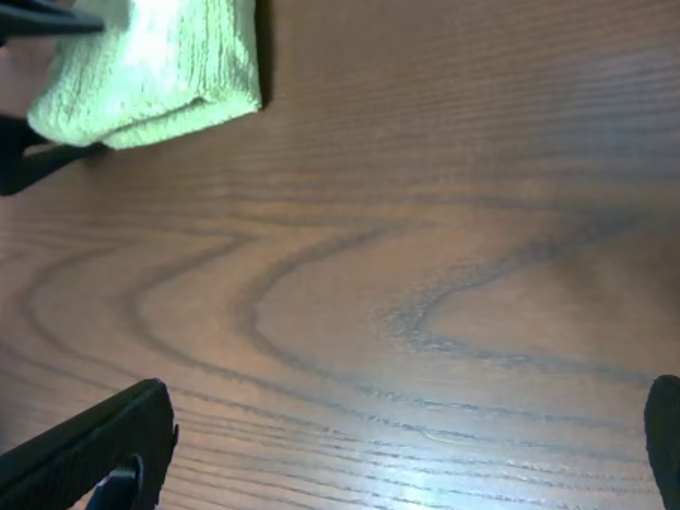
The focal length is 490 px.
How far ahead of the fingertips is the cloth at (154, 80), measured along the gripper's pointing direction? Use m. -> Roughly 0.211 m.
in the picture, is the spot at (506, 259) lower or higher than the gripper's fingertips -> In the picture, the spot at (506, 259) appears higher than the gripper's fingertips.
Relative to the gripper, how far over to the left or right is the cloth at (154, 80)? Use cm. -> 14.0 cm left, roughly.
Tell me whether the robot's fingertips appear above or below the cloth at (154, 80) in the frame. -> The robot's fingertips appear below the cloth at (154, 80) in the frame.
